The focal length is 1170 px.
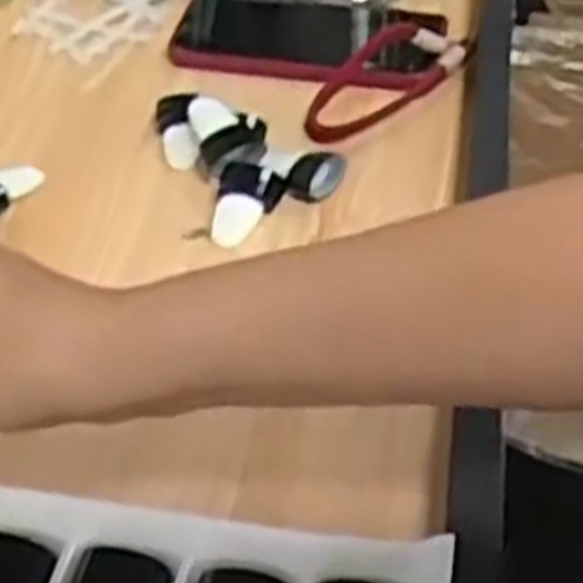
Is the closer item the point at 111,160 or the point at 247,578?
the point at 247,578

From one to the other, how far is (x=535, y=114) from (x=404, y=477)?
17.85 inches

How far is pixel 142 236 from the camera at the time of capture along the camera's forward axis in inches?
24.27

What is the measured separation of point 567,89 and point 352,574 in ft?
1.716

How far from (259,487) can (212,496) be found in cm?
2.0

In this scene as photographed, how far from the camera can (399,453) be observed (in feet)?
1.546

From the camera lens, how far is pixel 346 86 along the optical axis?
708 millimetres

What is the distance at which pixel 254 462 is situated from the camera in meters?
0.479

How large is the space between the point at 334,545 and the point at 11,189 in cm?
28.4

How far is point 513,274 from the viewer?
1.163 ft

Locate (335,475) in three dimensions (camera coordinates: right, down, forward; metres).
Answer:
(0.018, 0.075, 0.478)

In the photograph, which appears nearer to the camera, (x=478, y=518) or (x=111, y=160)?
(x=478, y=518)

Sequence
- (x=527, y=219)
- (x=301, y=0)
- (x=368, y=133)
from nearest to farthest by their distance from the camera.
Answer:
(x=527, y=219) < (x=368, y=133) < (x=301, y=0)

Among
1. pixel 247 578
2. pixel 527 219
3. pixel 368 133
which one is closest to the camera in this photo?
pixel 527 219

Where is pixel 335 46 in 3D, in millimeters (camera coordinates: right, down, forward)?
(30, -166, 790)

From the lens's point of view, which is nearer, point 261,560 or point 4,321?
point 4,321

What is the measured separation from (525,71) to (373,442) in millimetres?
460

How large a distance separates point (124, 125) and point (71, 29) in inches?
4.09

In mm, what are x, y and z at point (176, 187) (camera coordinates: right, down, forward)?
(-62, -56, 633)

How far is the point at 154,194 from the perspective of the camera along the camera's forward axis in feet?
2.084

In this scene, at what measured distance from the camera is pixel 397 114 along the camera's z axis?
2.165 feet

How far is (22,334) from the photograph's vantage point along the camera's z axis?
0.375 metres

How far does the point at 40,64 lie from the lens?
71.8 cm
